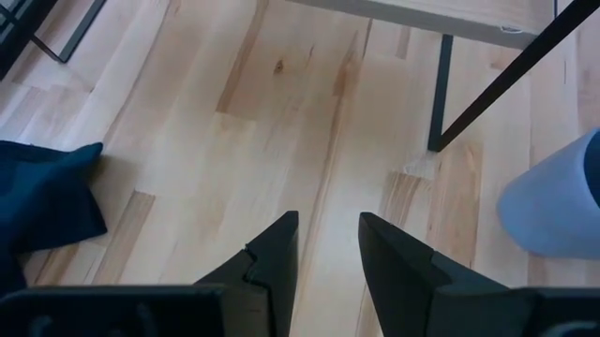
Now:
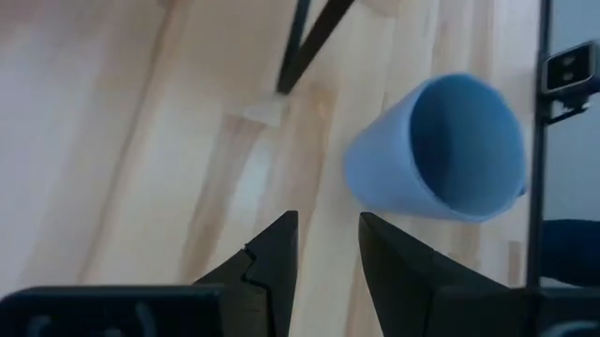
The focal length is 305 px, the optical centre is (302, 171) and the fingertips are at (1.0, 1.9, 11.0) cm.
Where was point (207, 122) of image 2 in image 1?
[374, 177]
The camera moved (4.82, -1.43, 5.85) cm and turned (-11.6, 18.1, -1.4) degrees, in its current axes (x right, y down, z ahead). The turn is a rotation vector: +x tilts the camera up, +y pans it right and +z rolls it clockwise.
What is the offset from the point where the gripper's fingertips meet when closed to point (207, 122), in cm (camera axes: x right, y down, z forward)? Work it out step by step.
Same point in image 1: (374, 177)
Lens distortion: small
Without the rotation = (374, 177) rotated by (11.6, -18.1, 1.4) degrees = (277, 115)
Disparity in x = 277 - 207 = 70 px
Pixels from centre = 277 - 302 = -25 px
Depth = (focal length × move right - pixels from centre × move ahead) / disparity = (305 × 4.82 - (-25) × 5.85) / 70 = (1470.1 - (-146.25)) / 70 = 1616.35 / 70 = 23.1 cm
Right of the camera = (x - centre x) × depth / focal length = (207 - 302) × 23.1 / 305 = -7.2 cm
Down from the camera = (y - centre y) × depth / focal length = (122 - 171) × 23.1 / 305 = -3.7 cm
From the fingertips = (right, down, depth) - fingertips = (-7.2, -3.7, 23.1) - (1.0, 1.9, 11.0) = (-8.2, -5.6, 12.1) cm
Between the fingers? no
